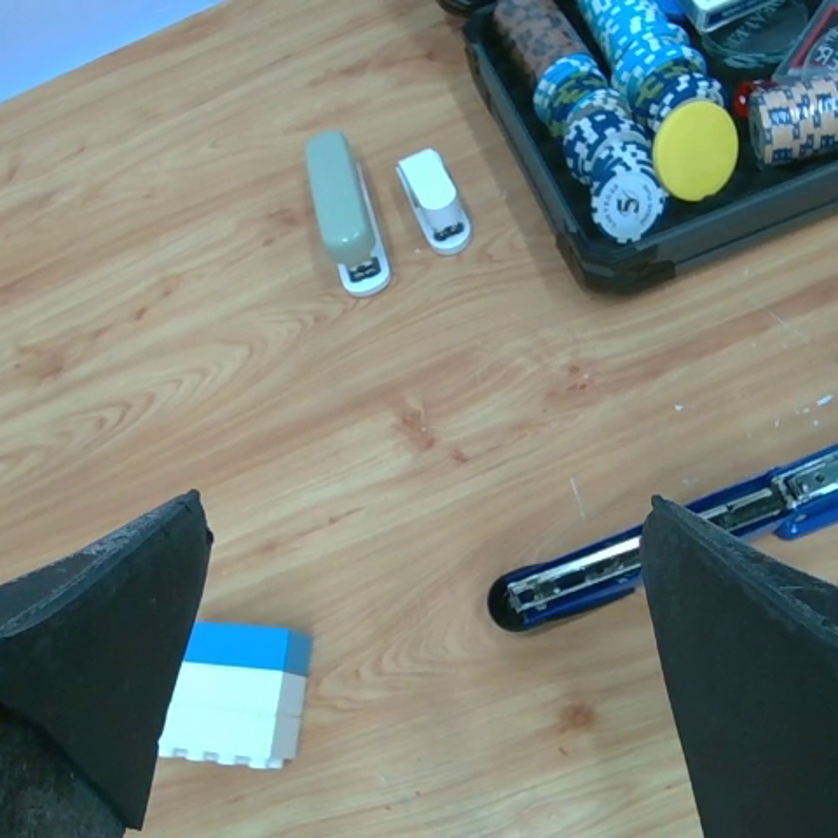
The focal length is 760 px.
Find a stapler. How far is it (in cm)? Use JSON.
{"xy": [337, 178], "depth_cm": 44.2}
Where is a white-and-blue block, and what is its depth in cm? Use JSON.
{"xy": [234, 714], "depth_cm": 34.4}
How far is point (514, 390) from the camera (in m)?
0.412
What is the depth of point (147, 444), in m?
0.451
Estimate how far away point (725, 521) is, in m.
0.340
